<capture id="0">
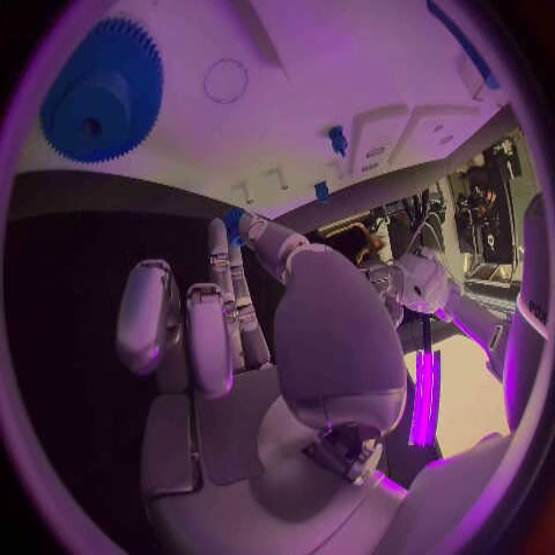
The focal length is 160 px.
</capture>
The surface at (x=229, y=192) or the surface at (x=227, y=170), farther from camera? surface at (x=229, y=192)
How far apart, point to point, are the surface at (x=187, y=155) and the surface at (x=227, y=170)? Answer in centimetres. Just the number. 4.3
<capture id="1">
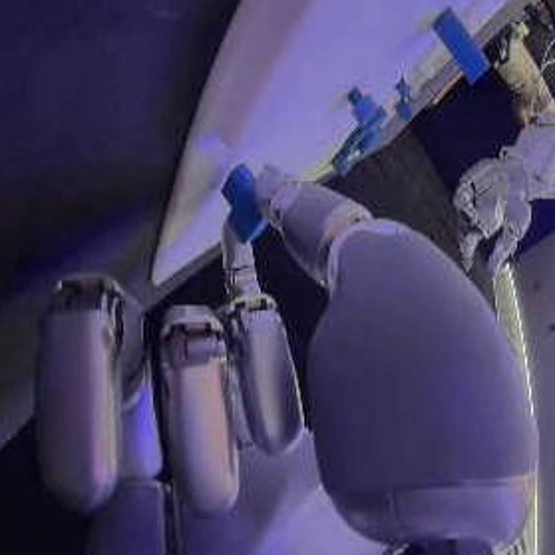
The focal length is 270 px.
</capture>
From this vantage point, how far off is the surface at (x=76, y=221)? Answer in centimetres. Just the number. 8.2
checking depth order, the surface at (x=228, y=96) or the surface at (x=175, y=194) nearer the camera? surface at (x=228, y=96)
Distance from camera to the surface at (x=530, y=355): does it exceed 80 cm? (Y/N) Y
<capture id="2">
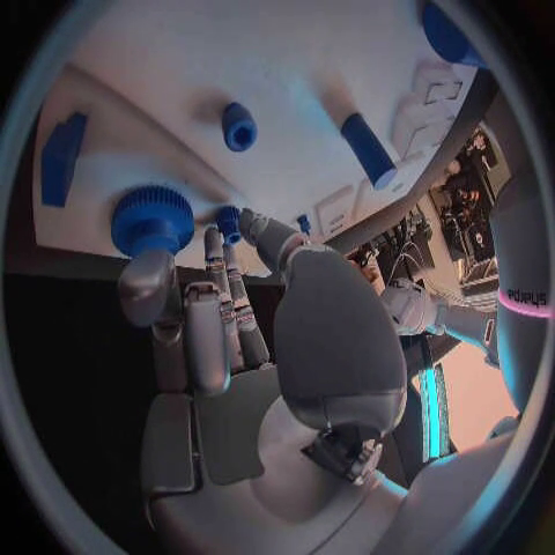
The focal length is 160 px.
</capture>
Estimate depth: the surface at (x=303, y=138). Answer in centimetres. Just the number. 8.0
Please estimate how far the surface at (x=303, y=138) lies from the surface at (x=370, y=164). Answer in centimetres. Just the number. 4.2
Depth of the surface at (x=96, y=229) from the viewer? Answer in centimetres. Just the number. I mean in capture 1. 9.5
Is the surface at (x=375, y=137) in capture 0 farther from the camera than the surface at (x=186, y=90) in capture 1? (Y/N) Y
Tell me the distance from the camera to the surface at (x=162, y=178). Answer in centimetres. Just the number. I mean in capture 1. 10.6
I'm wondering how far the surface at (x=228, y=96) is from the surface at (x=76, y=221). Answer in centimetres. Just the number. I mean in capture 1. 6.4
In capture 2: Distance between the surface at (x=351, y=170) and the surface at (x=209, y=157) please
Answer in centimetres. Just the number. 13.4
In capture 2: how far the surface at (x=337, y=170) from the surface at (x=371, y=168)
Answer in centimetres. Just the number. 6.5
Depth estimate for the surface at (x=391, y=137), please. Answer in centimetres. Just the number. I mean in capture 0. 11.0
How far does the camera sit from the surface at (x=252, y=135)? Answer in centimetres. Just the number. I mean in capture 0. 10.0
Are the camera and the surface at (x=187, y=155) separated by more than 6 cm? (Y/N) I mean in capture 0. Y
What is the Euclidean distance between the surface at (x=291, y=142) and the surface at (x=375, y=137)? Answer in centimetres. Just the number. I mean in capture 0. 8.8
